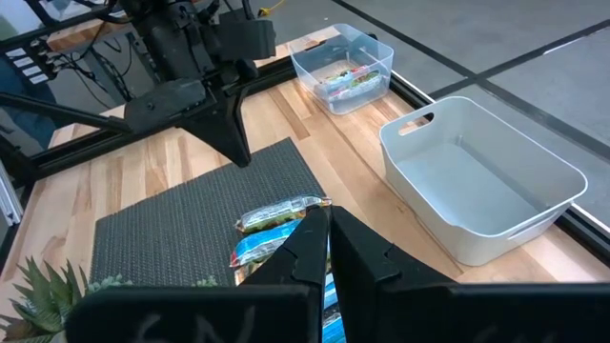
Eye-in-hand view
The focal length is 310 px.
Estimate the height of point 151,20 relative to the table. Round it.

29 centimetres

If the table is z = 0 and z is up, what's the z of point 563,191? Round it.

6 centimetres

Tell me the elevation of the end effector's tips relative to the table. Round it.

27 centimetres

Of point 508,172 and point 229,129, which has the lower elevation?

Point 508,172

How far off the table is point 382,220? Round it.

0 centimetres

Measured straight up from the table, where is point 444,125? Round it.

4 centimetres

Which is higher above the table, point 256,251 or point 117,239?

Point 256,251

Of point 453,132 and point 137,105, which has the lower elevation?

Point 453,132

